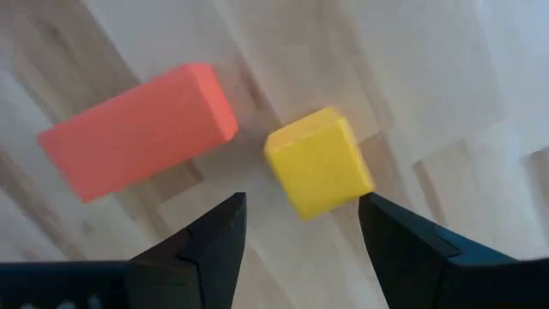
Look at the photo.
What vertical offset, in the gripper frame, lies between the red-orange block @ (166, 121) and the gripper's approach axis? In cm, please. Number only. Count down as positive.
-3.3

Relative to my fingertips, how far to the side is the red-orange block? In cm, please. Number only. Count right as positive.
-4.9

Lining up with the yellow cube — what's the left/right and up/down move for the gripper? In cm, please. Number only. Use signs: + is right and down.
(0.1, -2.1)

